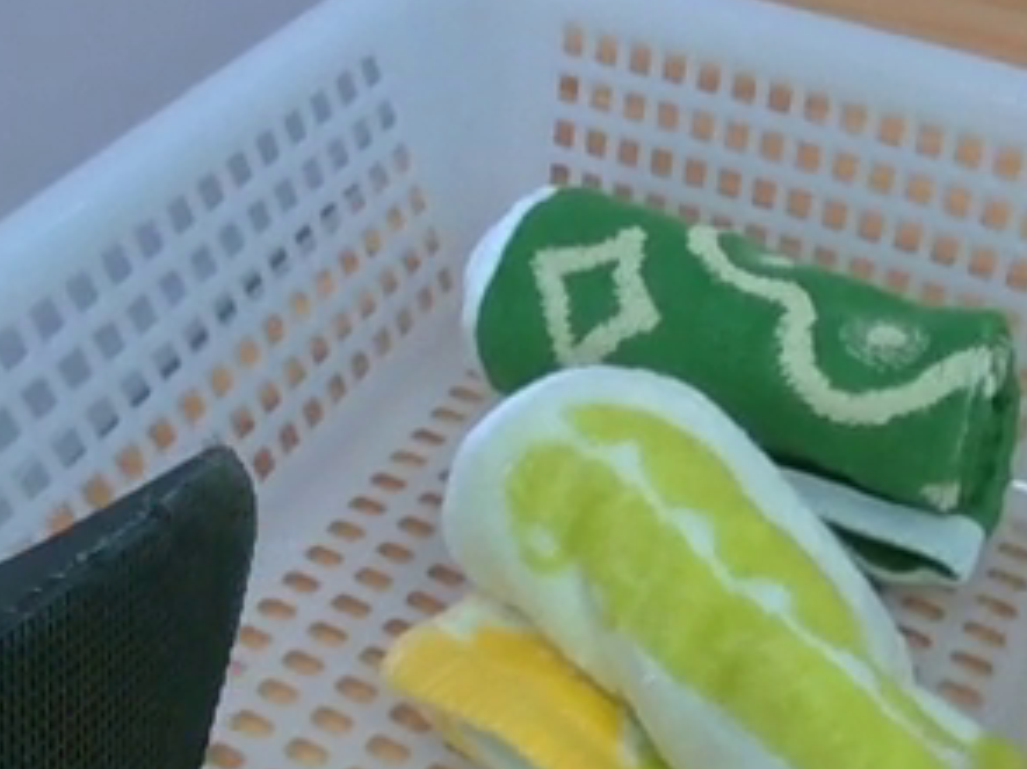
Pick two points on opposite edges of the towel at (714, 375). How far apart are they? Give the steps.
True size ≈ 14.5 cm
Opposite edges: (465, 300), (1012, 465)
Apparent size = √((1012 − 465)² + (465 − 300)²) = 571 px
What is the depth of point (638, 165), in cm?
38.4
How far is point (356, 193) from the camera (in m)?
0.372
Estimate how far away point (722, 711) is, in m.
0.256
